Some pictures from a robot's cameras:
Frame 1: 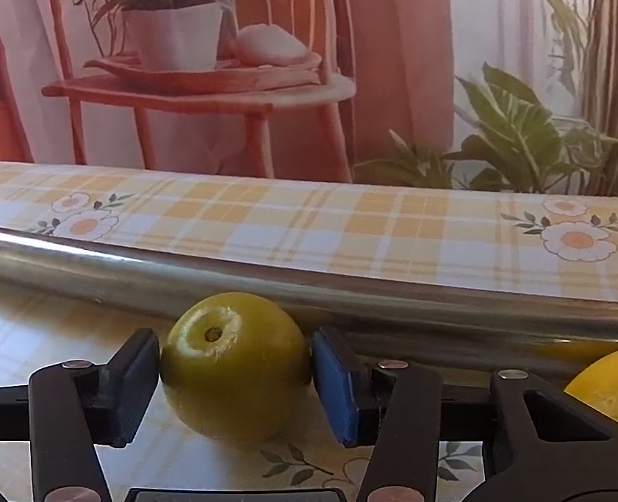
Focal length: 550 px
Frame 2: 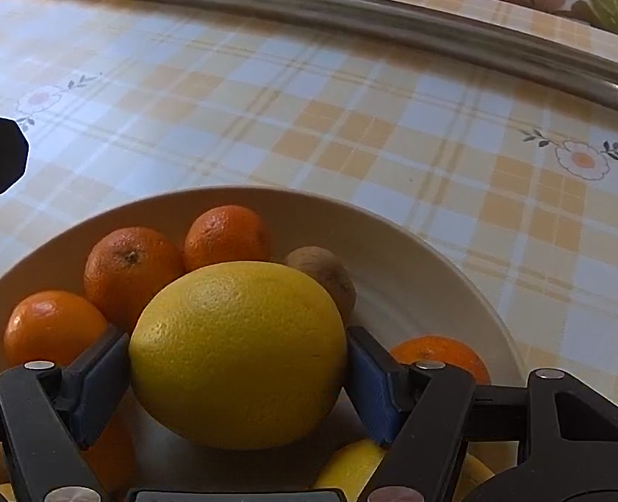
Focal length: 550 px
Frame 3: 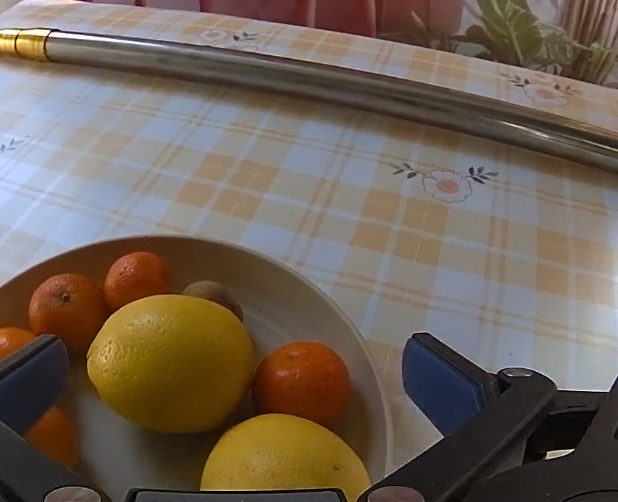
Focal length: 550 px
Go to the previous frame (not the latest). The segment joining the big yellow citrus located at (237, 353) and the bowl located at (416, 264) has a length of 9 cm.
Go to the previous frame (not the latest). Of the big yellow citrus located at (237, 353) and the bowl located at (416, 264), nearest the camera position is the big yellow citrus.
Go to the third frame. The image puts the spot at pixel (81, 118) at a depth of 37 cm.
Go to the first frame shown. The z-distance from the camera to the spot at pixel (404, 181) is 63 cm.
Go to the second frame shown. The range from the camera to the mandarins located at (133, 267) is 18 cm.
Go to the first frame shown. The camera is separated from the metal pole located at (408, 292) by 19 cm.
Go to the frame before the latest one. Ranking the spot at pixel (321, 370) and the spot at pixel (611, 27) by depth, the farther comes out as the spot at pixel (611, 27).
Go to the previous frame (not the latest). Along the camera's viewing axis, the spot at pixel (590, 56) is 28 cm out.
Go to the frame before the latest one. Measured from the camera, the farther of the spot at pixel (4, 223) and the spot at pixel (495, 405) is the spot at pixel (4, 223).
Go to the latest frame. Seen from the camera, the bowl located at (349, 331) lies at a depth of 23 cm.
